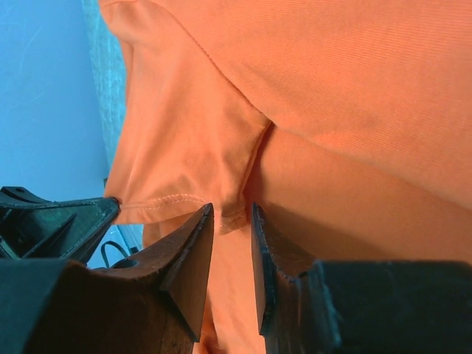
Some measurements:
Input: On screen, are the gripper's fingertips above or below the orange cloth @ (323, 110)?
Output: Below.
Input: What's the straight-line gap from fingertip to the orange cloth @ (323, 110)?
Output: 7.3cm.
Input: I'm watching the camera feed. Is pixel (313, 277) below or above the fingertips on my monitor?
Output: Below.
